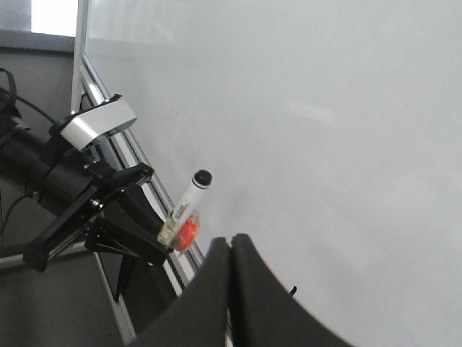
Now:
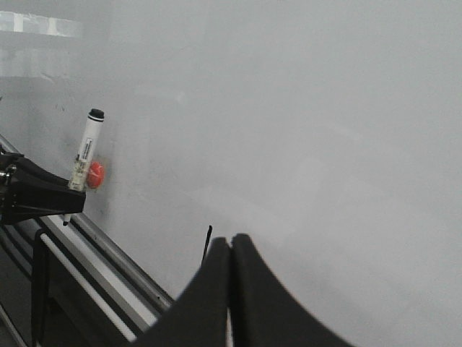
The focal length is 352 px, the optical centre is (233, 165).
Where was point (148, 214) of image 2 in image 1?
hidden
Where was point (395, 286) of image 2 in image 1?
out of view
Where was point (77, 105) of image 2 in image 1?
[191, 116]
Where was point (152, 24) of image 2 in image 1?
[281, 71]
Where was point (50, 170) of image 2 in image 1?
[156, 162]
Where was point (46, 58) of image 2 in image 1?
[170, 61]
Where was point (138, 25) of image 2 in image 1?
[266, 66]
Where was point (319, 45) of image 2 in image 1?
out of view
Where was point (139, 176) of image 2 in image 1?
[237, 206]
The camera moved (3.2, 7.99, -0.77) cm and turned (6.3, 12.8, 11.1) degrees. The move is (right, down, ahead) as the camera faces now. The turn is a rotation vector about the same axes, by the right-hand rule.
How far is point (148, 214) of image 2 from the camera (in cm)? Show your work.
In image 1: hidden, so can't triangulate
Depth by eye ≈ 37.2 cm
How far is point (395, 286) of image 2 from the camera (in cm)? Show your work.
In image 1: out of view, so can't triangulate
Depth by eye ≈ 22.0 cm
